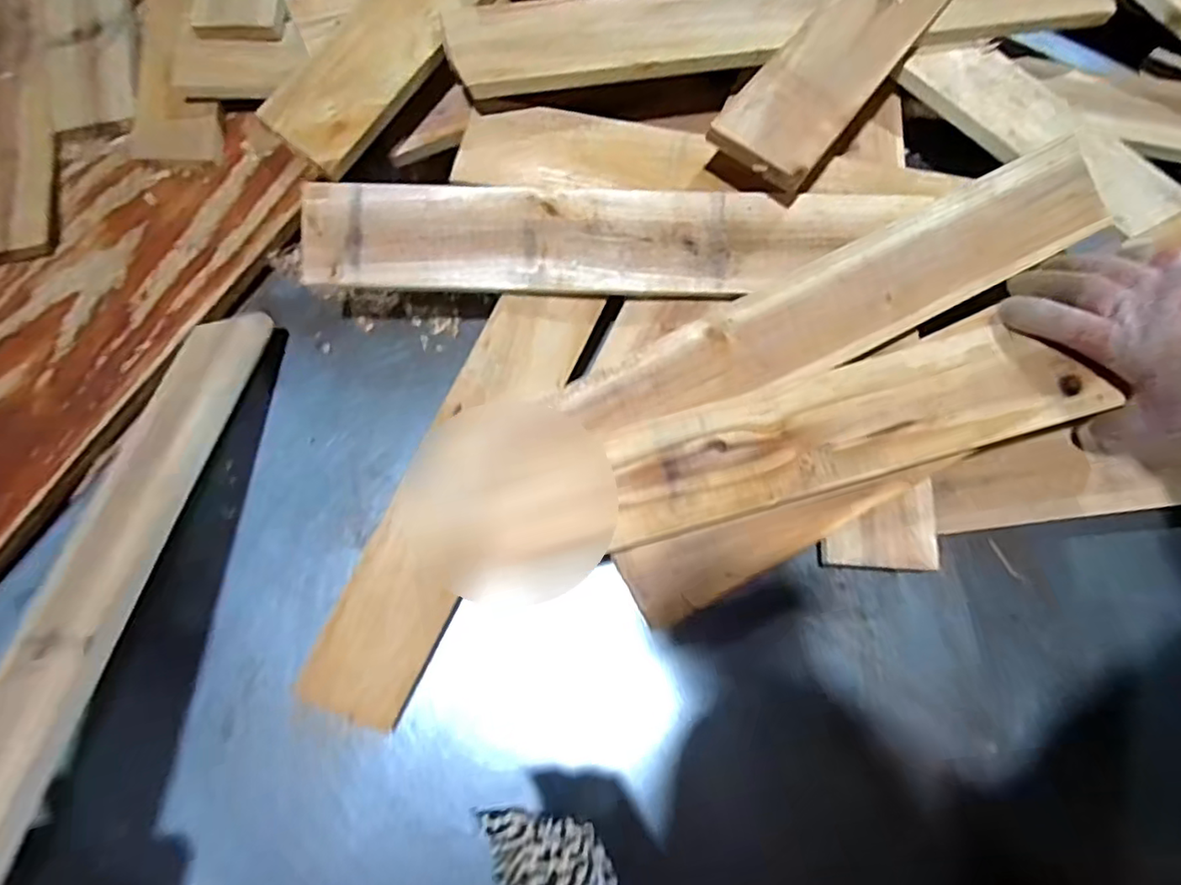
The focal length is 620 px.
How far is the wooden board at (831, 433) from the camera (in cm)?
43.5
